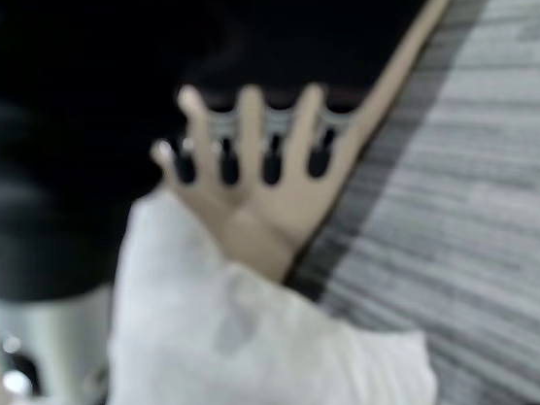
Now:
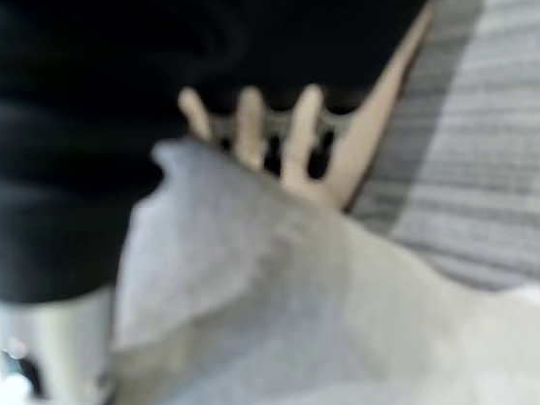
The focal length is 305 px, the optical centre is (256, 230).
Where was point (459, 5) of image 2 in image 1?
[421, 91]
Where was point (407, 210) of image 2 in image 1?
[348, 256]
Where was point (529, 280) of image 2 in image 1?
[418, 327]
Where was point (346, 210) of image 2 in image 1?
[304, 245]
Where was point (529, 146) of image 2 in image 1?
[441, 225]
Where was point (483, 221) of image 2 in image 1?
[397, 276]
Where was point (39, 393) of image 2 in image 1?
on the gripper
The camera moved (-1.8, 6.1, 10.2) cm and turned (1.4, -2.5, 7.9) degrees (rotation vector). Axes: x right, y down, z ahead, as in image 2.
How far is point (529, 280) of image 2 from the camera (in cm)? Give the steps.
Same point in image 1: (418, 327)
Lens distortion: small
With the camera's turn undone = (418, 327) rotated by (-1.4, 2.5, -7.9) degrees = (450, 313)
Shift in x = 450 − 529 = -79 px
Pixels from centre = 450 − 256 = 194 px
Depth = (focal length × move right − pixels from centre × move ahead) ÷ shift = (305 × (-1.8) − 194 × 10.2) ÷ (-79) = (-549 − 1978.8) ÷ (-79) = -2527.8 ÷ (-79) = 32.0 cm
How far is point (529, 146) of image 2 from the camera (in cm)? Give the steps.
Same point in image 1: (441, 225)
Lens distortion: small
With the camera's turn undone = (441, 225) rotated by (-1.4, 2.5, -7.9) degrees = (457, 205)
Shift in x = 457 − 529 = -72 px
Pixels from centre = 457 − 256 = 201 px
Depth = (focal length × move right − pixels from centre × move ahead) ÷ shift = (305 × (-1.8) − 201 × 10.2) ÷ (-72) = (-549 − 2050.2) ÷ (-72) = -2599.2 ÷ (-72) = 36.1 cm
